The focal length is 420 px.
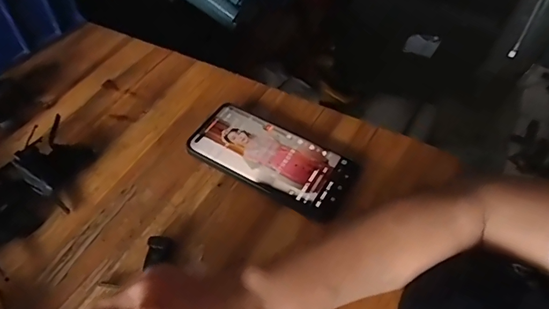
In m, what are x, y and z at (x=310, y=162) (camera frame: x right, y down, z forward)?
(0.036, 0.008, 0.409)

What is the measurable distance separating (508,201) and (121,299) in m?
0.264

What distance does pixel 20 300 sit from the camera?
33.3 cm

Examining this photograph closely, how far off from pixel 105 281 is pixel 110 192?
0.093 meters

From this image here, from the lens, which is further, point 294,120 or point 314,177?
point 294,120

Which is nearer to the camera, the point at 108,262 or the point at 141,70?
the point at 108,262

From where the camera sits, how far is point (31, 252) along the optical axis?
36.0cm

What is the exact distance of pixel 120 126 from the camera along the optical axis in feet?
1.503

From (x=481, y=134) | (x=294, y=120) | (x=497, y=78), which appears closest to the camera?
(x=294, y=120)

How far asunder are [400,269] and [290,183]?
134 mm

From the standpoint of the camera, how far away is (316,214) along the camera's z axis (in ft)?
1.235

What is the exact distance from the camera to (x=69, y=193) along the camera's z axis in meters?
0.401

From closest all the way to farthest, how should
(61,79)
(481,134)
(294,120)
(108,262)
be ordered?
(108,262) < (294,120) < (61,79) < (481,134)

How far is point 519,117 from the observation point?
0.898m

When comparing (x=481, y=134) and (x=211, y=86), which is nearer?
(x=211, y=86)

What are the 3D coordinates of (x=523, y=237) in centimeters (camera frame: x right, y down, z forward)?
(16.4, 5.5, 27.3)

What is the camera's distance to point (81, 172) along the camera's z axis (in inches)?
16.31

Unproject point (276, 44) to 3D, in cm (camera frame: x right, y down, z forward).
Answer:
(0.6, -33.7, 127.6)

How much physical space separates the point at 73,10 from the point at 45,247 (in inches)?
13.64

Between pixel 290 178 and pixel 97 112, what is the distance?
0.239 metres

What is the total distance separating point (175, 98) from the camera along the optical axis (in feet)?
1.592

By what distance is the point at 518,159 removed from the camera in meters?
0.724

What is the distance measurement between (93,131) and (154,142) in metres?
0.068
